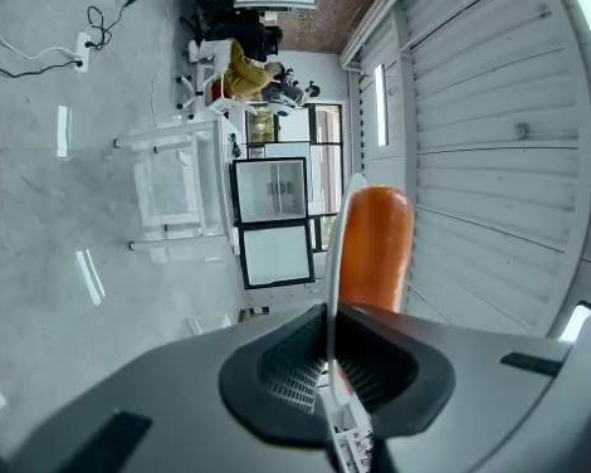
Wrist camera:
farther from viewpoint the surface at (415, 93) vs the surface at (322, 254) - the surface at (322, 254)
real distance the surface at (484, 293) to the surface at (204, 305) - 10.3 ft
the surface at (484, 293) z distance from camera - 4.4 ft
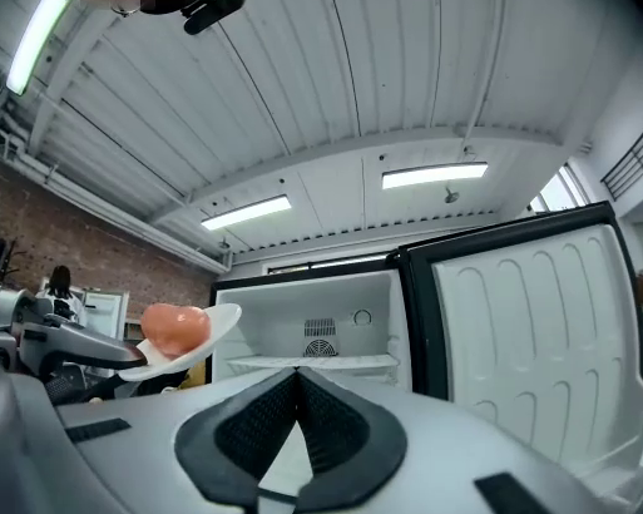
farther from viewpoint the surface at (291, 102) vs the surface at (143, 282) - the surface at (143, 282)
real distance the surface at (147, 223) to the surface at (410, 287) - 11.1 ft
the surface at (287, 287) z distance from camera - 1.2 ft
